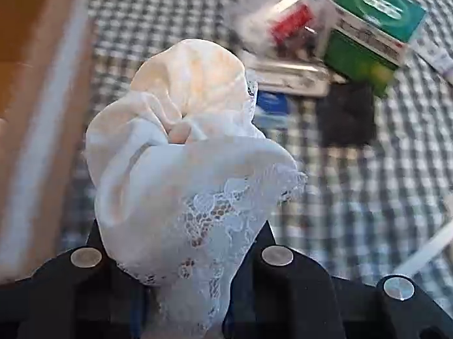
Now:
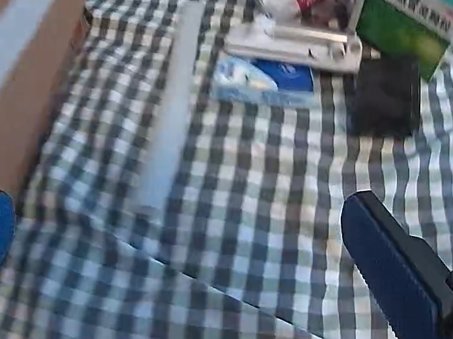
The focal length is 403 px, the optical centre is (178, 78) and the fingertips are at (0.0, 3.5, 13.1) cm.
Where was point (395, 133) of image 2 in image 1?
[356, 142]
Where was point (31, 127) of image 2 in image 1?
[69, 158]
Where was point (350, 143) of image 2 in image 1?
[322, 153]
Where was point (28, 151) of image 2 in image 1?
[68, 178]
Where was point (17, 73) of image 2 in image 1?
[63, 118]
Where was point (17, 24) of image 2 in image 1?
[61, 77]
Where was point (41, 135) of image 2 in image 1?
[72, 163]
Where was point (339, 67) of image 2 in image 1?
[309, 92]
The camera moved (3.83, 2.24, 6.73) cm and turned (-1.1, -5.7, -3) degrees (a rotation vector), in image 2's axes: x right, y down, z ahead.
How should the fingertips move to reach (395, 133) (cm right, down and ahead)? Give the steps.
Match in image 1: (356, 142)
Lens distortion: too large to triangulate
Estimated depth ≈ 24.7 cm
Right of the camera ≈ 15.0 cm
Down from the camera ≈ 3.8 cm
From the fingertips = (right, down, depth) - fingertips = (15.0, 3.8, 24.7) - (0.0, 3.5, 13.1) = (15.0, 0.3, 11.6) cm
Between the fingers? no
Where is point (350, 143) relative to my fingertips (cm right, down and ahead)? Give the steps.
Match in image 1: (322, 153)
Lens distortion: too large to triangulate
Estimated depth ≈ 25.5 cm
Right of the camera ≈ 11.8 cm
Down from the camera ≈ 4.4 cm
From the fingertips = (right, down, depth) - fingertips = (11.8, 4.4, 25.5) - (0.0, 3.5, 13.1) = (11.8, 0.9, 12.4) cm
Between the fingers? no
